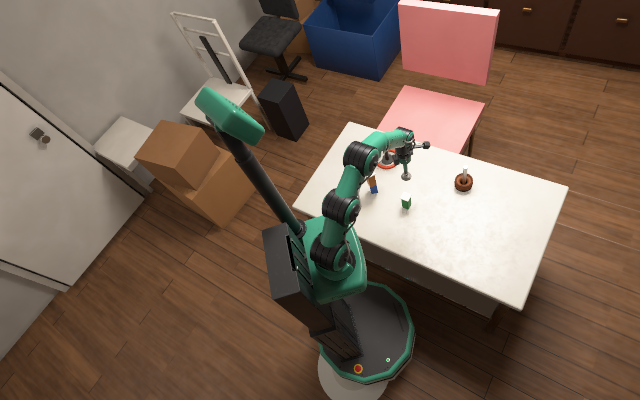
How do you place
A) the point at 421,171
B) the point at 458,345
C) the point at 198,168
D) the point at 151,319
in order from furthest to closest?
the point at 151,319 > the point at 198,168 > the point at 458,345 > the point at 421,171

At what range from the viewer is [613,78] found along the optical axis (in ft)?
9.178

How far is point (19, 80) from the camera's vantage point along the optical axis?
238.0cm

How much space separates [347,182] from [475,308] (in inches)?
53.60

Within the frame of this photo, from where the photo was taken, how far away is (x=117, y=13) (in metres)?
2.719

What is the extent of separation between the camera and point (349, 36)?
10.198ft

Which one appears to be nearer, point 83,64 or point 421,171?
point 421,171

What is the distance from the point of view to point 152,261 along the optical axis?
3014 millimetres

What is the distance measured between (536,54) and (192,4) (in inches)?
114.31

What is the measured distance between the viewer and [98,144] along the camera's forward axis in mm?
2870

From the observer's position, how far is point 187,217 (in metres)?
3.151

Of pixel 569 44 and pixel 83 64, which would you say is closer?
pixel 83 64

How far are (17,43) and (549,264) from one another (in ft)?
11.536

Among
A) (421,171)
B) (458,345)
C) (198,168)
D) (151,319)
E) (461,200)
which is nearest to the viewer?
(461,200)

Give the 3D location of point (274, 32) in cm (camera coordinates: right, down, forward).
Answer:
(-39.2, -144.3, 323.3)

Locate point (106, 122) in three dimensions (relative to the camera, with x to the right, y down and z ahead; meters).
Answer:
(-1.668, -0.606, 2.932)

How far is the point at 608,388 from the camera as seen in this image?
190.6cm

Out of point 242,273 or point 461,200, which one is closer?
point 461,200

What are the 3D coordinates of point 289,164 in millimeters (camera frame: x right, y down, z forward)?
(-257, -299, 3162)

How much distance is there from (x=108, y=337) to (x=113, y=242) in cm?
81.7

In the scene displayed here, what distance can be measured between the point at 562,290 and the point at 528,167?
86.9cm

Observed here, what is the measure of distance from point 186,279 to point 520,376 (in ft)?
7.479

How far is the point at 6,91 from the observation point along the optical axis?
2.257 metres
